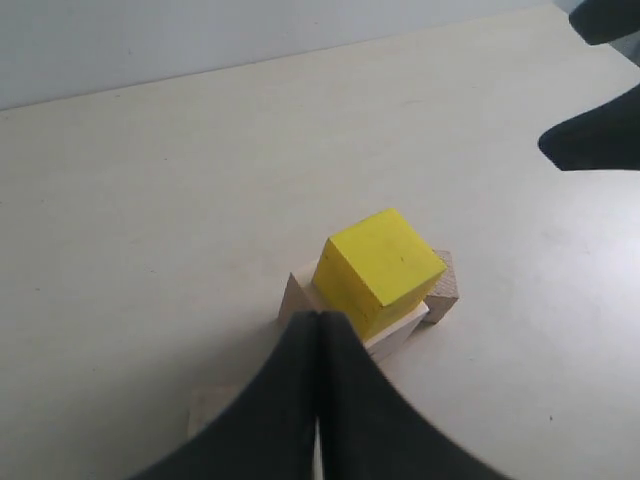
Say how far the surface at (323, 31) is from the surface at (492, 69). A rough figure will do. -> Just about 27 cm.
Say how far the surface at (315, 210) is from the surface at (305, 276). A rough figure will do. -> Just about 16 cm.
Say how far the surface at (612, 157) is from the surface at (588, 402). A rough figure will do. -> Just about 36 cm.
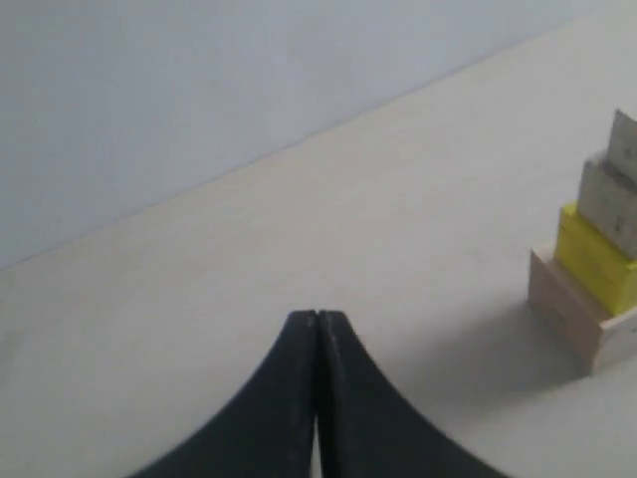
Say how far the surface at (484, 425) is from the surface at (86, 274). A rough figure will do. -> Just about 51 cm.
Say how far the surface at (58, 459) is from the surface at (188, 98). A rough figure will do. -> Just about 41 cm.
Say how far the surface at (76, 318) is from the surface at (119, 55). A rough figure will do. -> Just about 31 cm.
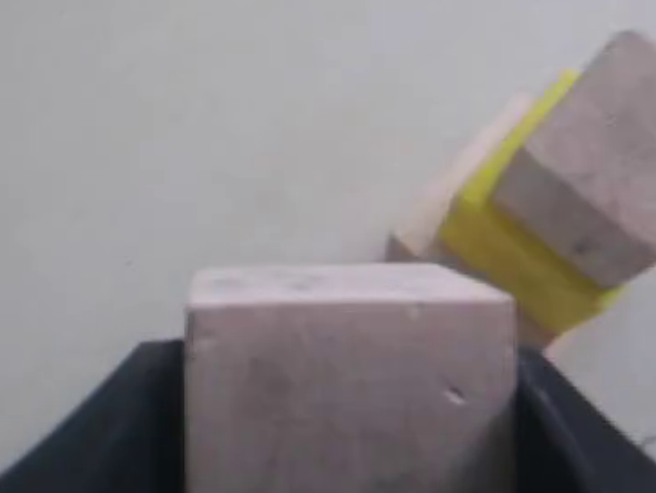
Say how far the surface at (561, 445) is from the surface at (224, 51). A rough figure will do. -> Just about 39 cm.
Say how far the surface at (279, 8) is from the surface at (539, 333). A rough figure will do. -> Just about 23 cm.
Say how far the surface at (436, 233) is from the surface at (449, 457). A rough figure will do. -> Just about 23 cm.
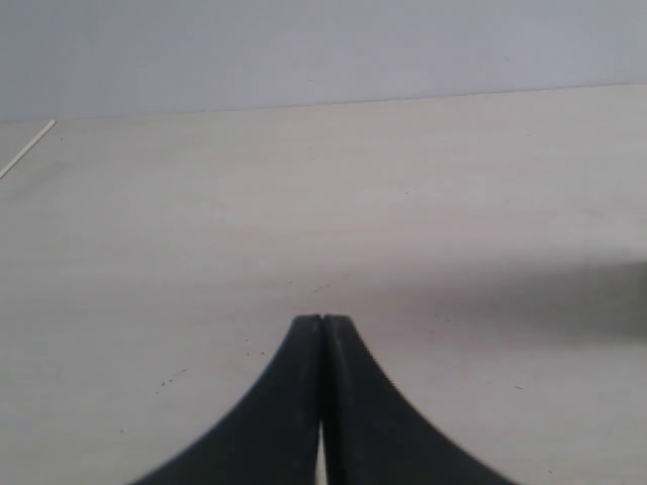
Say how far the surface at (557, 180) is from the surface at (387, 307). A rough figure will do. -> Just about 24 cm.
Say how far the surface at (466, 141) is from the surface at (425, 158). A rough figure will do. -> Just about 6 cm.
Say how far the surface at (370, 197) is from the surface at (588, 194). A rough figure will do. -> Just about 20 cm.
